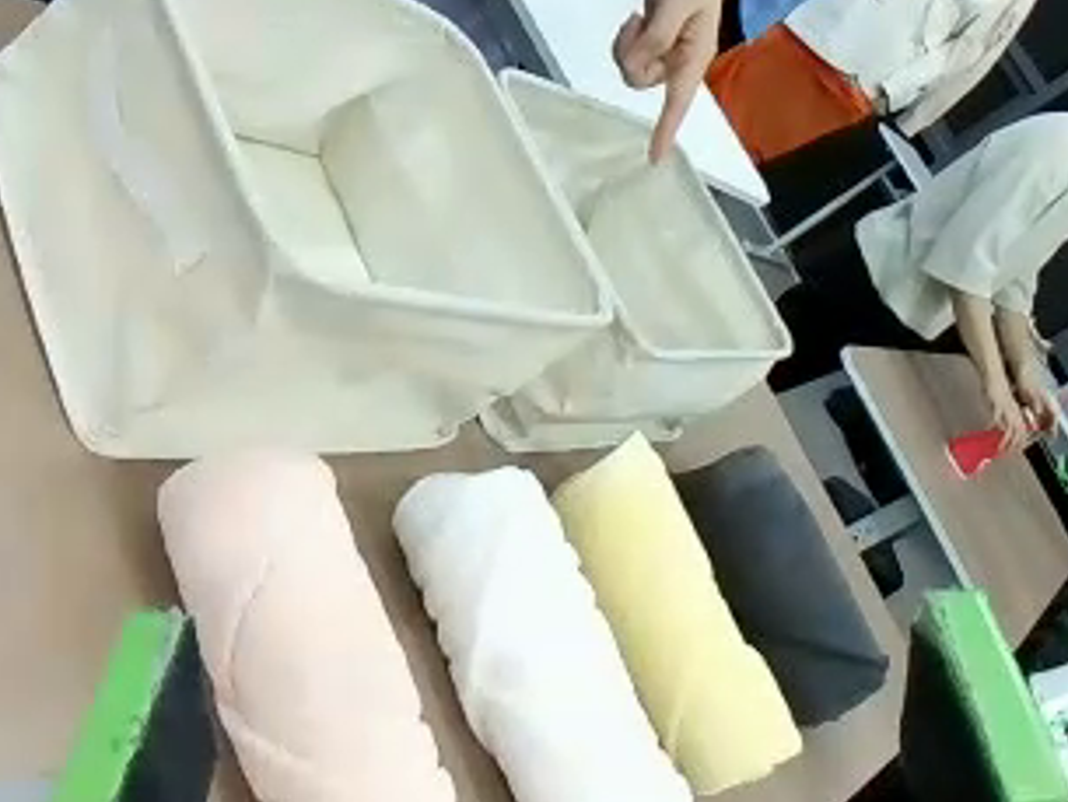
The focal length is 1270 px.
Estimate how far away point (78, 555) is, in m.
0.470
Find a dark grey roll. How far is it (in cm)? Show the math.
Position in the image: (779, 579)
Edges: (722, 461), (846, 709)
Size in pixels = √((846 − 722)² + (709 − 461)²) = 277 px
Real size ≈ 20.2 cm
Depth = focal length × real size / size in pixels = 1270 × 20.2 / 277 = 92.6 cm
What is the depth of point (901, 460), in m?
2.027
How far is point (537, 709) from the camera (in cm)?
57.0
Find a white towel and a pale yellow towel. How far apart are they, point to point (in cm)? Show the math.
White towel: at (537, 667), depth ≈ 58.0 cm
Pale yellow towel: at (719, 709), depth ≈ 69.4 cm
Offset in the image plane ≈ 12.1 cm
Depth offset = 69.4 − 58.0 = 11.4 cm
Distance = √(offset in the image plane² + depth offset²) = √(12.1² + 11.4²) = 16.6 cm
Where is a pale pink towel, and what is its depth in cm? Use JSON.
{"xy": [320, 716], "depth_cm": 45.1}
